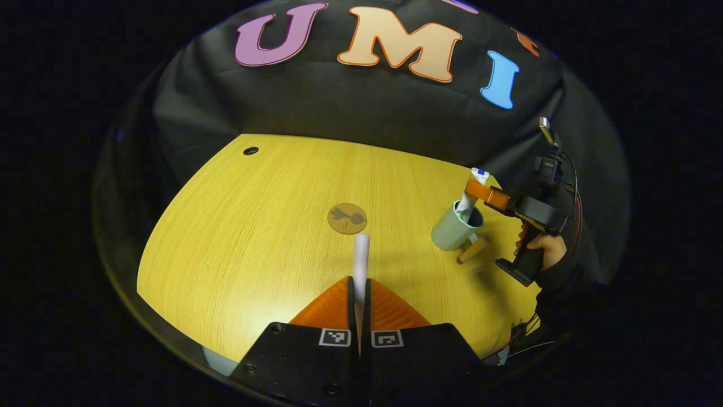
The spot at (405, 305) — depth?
0.096 meters

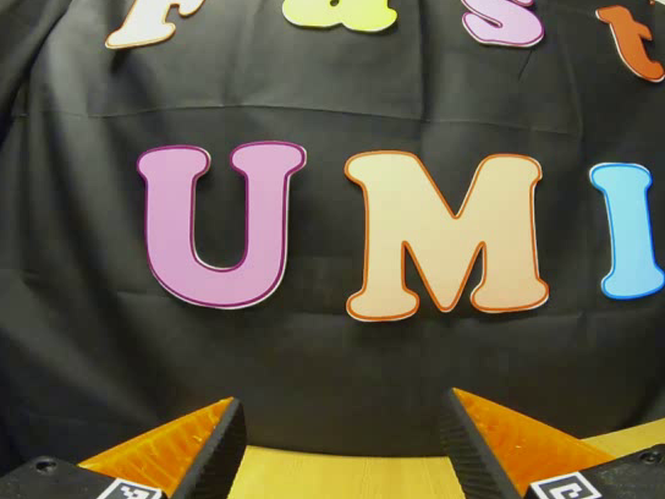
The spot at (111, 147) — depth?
0.436 meters

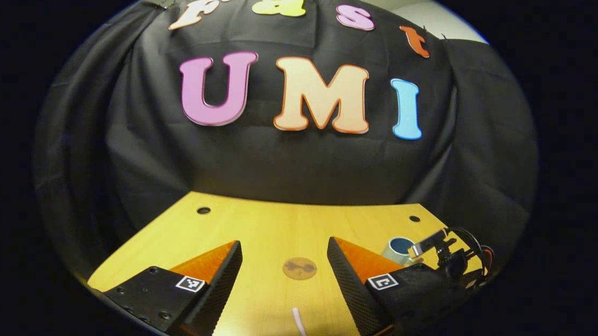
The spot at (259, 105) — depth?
0.381 meters

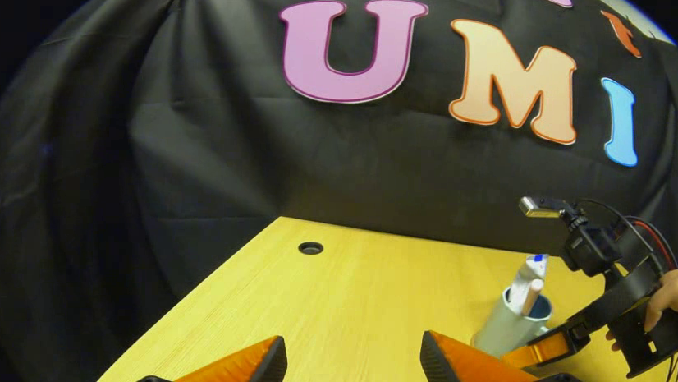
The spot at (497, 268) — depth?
0.503 meters

